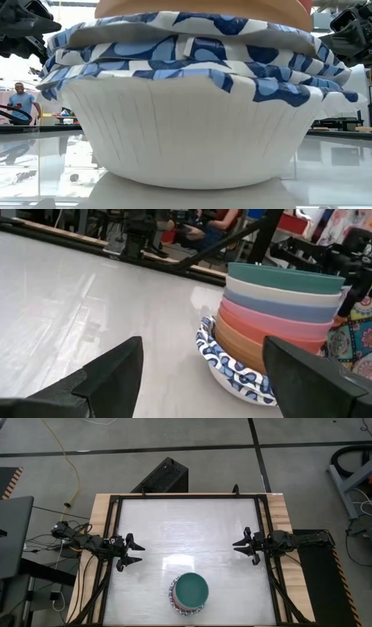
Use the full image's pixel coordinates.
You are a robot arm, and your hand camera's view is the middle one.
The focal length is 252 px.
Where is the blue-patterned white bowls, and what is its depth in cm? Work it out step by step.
Location: (228, 374)
Opposite edges: (198, 328), (265, 406)
Apparent size = √((265 − 198)² + (406 − 328)²) = 103 px
Real size ≈ 13.8 cm
Depth = focal length × real size ÷ apparent size = 252 × 13.8 ÷ 103 = 33.8 cm
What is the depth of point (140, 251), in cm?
75.2
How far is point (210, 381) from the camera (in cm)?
37.9
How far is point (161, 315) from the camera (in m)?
0.52
